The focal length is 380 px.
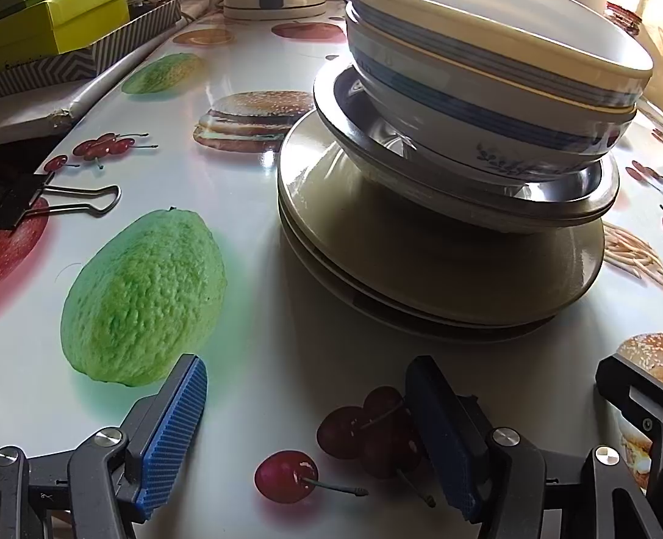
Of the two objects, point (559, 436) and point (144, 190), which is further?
point (144, 190)

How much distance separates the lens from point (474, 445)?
0.075 metres

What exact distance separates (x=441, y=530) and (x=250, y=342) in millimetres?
92

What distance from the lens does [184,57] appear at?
299 mm

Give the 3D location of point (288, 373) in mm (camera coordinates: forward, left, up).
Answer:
(124, 14, -35)

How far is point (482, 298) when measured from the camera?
0.110 metres

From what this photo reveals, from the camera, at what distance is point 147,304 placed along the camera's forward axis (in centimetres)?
13.6

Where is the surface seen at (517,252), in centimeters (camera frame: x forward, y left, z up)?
(12.4, -6.8, 0.6)

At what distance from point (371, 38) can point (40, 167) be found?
9.21 inches

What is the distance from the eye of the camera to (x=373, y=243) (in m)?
0.122

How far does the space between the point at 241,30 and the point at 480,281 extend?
39.8 cm

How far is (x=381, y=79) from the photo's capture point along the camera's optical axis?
0.094 meters

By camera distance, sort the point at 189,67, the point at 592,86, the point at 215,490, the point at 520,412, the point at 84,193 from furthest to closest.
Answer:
the point at 189,67 > the point at 84,193 > the point at 520,412 > the point at 215,490 > the point at 592,86

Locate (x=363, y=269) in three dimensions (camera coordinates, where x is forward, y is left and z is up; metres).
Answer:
(0.115, -0.010, 0.000)

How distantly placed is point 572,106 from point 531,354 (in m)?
0.097

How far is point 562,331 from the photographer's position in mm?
139

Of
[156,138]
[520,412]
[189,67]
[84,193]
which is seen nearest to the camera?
[520,412]

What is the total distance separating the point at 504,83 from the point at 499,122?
0.037 ft

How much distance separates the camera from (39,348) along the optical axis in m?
0.117

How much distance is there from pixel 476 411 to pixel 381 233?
2.57 inches

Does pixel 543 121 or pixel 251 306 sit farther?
pixel 251 306

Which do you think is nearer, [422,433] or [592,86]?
[592,86]

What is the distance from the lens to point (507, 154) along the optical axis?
0.090 meters
